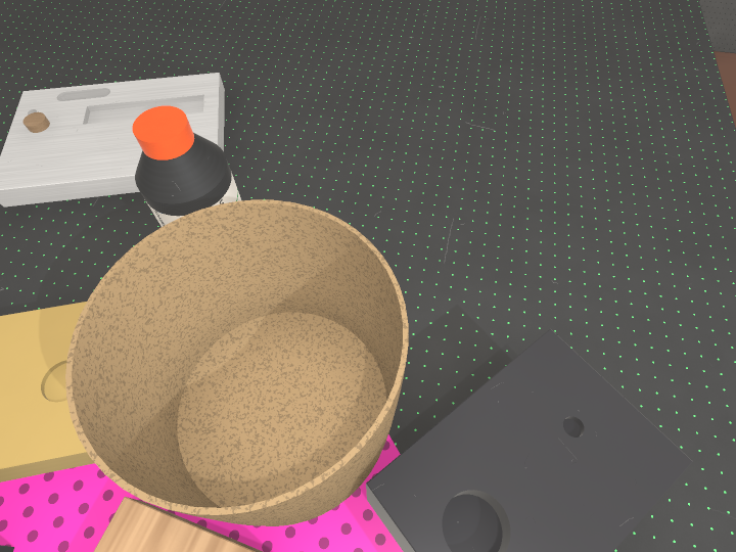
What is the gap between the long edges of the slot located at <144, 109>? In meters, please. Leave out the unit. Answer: 0.02
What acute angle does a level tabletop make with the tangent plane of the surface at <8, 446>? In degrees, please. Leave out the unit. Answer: 0
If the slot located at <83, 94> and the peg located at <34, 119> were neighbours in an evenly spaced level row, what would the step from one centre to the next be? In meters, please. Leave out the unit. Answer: 0.05
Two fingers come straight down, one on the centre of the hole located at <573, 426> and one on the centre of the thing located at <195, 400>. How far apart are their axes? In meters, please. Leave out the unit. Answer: 0.15
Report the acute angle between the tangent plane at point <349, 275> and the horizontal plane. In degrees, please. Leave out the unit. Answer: 89
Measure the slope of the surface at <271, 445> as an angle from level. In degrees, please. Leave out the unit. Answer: 0
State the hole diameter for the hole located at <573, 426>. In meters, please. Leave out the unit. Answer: 0.01
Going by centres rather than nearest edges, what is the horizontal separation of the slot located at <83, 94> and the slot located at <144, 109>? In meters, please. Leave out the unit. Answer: 0.06
